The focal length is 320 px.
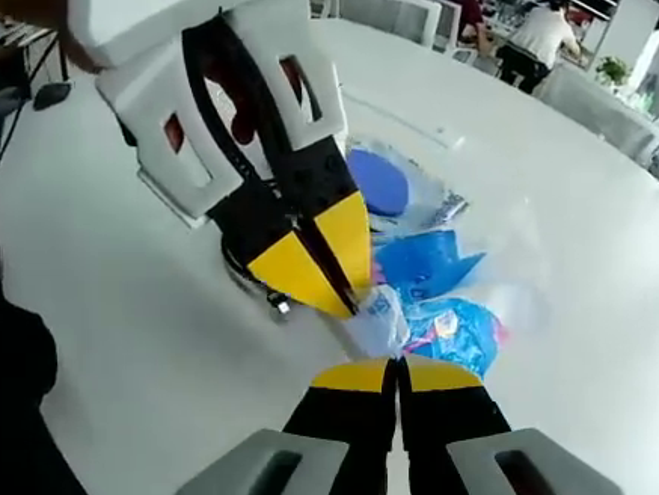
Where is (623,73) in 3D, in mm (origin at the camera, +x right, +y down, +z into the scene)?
(2776, -1658, 1744)

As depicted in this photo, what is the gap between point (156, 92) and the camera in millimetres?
83

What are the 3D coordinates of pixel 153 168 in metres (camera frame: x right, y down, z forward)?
(-0.060, -0.024, 0.094)

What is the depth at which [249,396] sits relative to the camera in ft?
0.645

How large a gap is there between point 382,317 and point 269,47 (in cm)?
11.2

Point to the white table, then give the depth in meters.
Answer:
(605, 299), 0.276 meters

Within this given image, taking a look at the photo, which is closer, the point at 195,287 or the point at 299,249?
the point at 299,249

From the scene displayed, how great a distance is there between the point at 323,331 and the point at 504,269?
0.195 metres

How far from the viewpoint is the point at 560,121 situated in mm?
678

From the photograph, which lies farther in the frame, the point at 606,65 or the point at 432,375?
the point at 606,65

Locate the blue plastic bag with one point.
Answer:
(442, 305)

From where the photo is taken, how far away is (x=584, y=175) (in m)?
0.474

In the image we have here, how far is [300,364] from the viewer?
21.6cm

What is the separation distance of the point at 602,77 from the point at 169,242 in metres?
3.493

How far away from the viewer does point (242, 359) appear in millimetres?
213

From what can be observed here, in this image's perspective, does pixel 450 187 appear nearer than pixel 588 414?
No

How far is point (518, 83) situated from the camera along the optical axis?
6.534 ft

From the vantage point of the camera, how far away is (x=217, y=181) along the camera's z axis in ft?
0.339

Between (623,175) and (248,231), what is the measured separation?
885 mm
